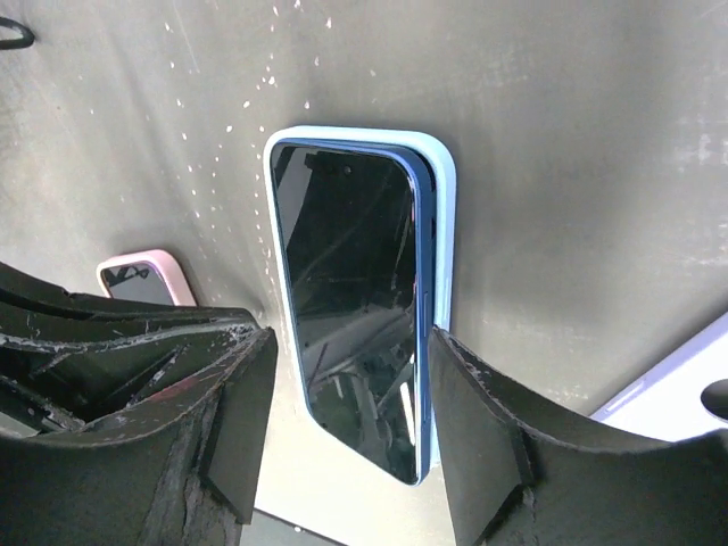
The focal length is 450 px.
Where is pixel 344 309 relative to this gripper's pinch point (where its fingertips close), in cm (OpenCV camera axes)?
(-0.4, -0.7, 2.8)

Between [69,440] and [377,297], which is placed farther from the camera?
[377,297]

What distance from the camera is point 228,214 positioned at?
8.44 inches

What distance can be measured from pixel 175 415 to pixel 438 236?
0.10m

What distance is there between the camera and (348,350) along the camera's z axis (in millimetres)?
185

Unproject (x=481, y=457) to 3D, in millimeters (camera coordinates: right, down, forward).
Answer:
(23, 35, 86)

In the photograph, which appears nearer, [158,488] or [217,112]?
[158,488]

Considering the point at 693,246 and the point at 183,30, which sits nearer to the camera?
the point at 693,246

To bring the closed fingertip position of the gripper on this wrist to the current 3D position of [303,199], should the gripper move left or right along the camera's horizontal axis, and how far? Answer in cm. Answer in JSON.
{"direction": "left", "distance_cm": 1.9}

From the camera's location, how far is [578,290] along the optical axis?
0.467 feet

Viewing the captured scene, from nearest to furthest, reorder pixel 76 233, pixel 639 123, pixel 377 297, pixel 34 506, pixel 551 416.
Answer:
pixel 34 506 < pixel 551 416 < pixel 639 123 < pixel 377 297 < pixel 76 233

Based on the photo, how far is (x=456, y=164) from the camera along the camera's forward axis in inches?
5.73

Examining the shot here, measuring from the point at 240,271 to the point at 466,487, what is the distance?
0.16 metres

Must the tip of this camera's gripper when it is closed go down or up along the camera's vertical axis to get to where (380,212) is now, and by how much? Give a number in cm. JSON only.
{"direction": "up", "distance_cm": 4.1}

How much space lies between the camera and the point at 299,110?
0.17 m

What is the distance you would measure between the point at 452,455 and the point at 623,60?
0.11 m

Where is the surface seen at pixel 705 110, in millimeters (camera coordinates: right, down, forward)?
(83, -40, 108)

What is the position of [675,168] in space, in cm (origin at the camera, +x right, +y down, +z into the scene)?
(8.2, -2.8, 11.6)

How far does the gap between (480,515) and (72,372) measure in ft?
0.53

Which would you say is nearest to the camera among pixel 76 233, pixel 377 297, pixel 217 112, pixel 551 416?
pixel 551 416

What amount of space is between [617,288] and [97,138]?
26.2 cm

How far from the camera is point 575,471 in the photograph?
0.165 ft

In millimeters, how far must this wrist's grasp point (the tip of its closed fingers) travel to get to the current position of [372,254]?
30

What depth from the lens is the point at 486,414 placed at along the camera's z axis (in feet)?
0.28

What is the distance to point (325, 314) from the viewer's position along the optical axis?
18.6 centimetres

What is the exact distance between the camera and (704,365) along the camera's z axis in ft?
0.40
